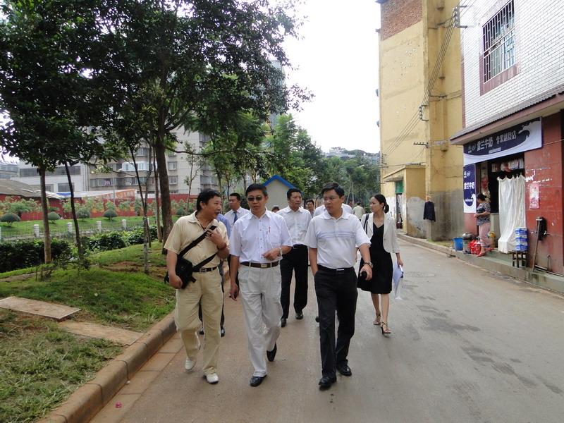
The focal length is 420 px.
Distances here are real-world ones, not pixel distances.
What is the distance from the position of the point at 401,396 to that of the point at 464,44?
13956 mm

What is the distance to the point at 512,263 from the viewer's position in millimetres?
10273

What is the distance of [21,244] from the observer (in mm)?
12414

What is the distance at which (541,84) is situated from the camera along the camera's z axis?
949cm

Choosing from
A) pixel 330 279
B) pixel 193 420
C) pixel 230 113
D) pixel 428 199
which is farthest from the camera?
pixel 428 199

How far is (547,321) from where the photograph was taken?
244 inches

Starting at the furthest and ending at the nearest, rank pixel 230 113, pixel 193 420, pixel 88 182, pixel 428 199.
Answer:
pixel 88 182
pixel 428 199
pixel 230 113
pixel 193 420

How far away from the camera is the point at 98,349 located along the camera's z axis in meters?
4.48

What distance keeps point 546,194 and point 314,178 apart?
90.4 feet

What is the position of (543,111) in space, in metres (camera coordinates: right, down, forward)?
(5.42, -2.08, 8.72)

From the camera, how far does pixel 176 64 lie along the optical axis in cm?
817

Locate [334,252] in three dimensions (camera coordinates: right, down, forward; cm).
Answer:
(50, 39, 400)

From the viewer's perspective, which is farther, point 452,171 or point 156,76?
point 452,171

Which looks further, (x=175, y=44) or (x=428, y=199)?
(x=428, y=199)

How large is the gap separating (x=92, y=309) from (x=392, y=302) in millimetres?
4805

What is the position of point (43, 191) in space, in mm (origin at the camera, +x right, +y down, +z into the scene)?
(-5840, -492, 10305)

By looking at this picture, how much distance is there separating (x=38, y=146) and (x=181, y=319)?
130 inches

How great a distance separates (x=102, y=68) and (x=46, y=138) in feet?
9.53

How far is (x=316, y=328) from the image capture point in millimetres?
5820

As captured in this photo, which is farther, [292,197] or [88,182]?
[88,182]

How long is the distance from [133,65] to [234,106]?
2439 mm

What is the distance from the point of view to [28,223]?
32062mm

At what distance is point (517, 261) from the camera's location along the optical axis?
32.1 feet
